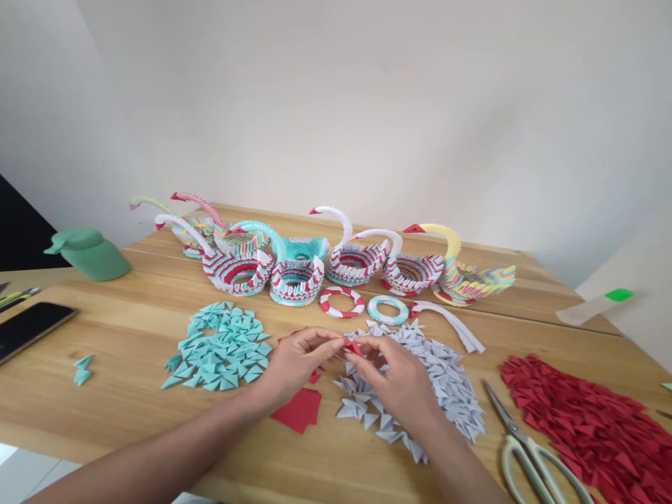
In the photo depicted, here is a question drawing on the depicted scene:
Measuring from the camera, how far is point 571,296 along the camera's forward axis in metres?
0.646

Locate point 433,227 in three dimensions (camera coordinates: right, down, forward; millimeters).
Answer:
(195, -65, 462)

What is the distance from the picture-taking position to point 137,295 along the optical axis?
41.2cm

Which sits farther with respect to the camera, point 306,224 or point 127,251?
point 306,224

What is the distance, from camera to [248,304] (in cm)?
43.5

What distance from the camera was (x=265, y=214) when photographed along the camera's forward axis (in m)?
0.776

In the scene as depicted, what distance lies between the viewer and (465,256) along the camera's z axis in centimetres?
77.6

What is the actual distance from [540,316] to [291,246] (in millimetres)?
629

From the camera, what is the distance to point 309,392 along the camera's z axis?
1.052ft

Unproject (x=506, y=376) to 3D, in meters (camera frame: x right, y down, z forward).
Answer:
(0.281, 0.275, 0.394)

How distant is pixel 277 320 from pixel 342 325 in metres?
0.127

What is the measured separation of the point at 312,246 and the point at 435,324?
353 millimetres

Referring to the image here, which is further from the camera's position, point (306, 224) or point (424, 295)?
point (306, 224)

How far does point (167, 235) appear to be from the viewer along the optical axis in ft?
2.008

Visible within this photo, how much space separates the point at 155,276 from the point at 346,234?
44.7 cm

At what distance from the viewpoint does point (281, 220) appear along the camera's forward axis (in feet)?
2.559

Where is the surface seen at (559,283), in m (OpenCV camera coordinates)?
(0.658, 0.124, 0.713)

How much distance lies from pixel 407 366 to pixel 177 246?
0.622 metres

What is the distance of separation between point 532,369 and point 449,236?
33.8cm

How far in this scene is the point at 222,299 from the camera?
1.459 feet
